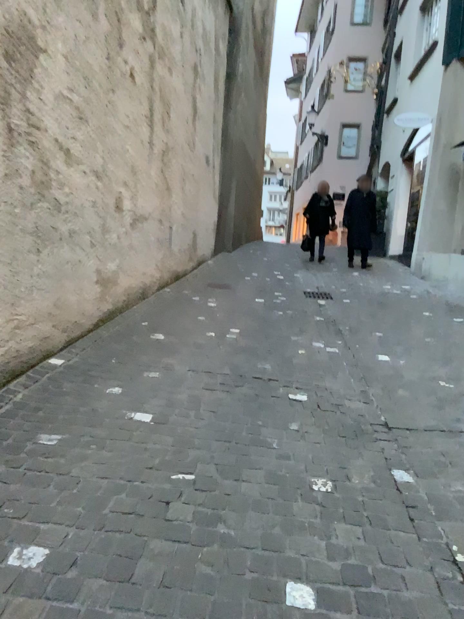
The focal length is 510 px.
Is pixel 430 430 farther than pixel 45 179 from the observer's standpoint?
No

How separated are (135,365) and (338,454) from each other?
1550mm

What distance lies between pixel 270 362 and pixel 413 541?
6.50 ft

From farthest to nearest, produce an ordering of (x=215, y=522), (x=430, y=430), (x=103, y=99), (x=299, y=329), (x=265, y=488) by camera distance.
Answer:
1. (x=299, y=329)
2. (x=103, y=99)
3. (x=430, y=430)
4. (x=265, y=488)
5. (x=215, y=522)

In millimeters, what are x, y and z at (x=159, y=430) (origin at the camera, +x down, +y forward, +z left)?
(649, 2617, 364)

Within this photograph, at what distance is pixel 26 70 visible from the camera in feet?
9.33

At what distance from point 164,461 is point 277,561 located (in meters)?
0.74

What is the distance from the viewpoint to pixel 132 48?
4660 millimetres

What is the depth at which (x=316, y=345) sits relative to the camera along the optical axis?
442 centimetres

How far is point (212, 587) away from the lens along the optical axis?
163cm

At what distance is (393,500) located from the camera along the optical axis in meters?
2.21

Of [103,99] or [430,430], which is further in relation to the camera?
[103,99]

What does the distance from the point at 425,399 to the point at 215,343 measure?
1624 mm

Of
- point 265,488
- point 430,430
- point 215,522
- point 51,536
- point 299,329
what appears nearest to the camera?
point 51,536

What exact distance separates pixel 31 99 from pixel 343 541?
275 centimetres

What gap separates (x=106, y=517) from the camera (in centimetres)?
189

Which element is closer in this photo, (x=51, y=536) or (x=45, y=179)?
(x=51, y=536)

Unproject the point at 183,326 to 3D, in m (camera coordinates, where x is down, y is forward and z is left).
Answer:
(0.21, 4.54, 0.42)

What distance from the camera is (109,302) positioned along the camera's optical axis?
4.40 m

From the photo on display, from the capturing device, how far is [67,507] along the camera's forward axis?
75.8 inches

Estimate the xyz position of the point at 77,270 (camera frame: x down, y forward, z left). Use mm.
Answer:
(-229, 3699, 1105)

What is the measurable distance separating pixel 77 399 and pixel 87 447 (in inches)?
22.3

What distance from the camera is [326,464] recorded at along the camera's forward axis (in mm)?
2453
